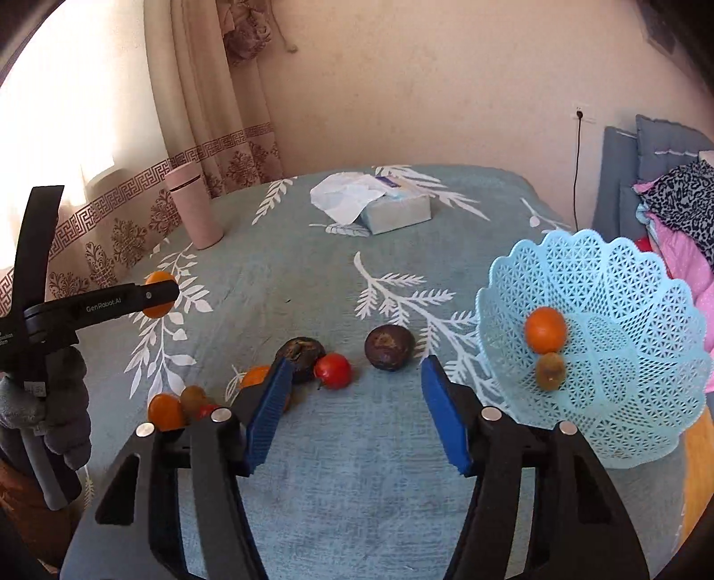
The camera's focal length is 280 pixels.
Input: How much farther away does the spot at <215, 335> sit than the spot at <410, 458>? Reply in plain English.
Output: Estimated 121 mm.
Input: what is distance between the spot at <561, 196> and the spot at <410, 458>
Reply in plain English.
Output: It's about 1542 mm.
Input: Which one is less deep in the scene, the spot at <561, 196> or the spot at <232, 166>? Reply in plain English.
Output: the spot at <232, 166>
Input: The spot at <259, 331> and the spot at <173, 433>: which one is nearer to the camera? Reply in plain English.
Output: The spot at <173, 433> is closer to the camera.
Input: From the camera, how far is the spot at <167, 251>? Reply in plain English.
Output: Its depth is about 469 mm.
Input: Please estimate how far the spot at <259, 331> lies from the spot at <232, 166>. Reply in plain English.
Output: Close to 812 mm.
